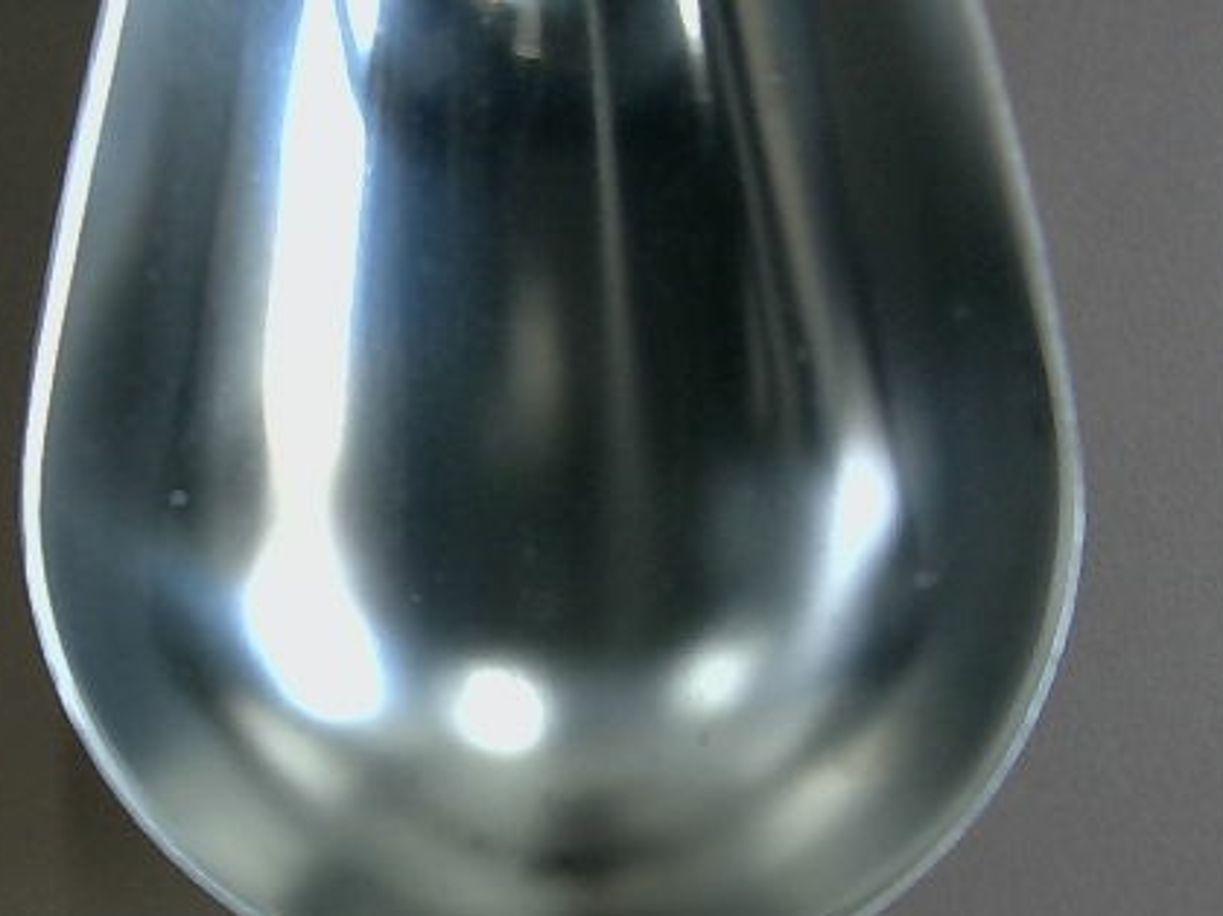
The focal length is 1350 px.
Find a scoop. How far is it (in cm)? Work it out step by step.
Location: (550, 514)
Opposite edges: (48, 653), (1058, 653)
Span in the image = 1058 - 48 = 1010 px
Physical span ~ 11.5 cm
Distance = focal length * physical span / span in the image = 1350 * 11.5 / 1010 = 15.4 cm
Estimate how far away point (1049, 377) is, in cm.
16.2
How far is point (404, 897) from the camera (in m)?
0.133
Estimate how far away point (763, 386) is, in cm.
14.8
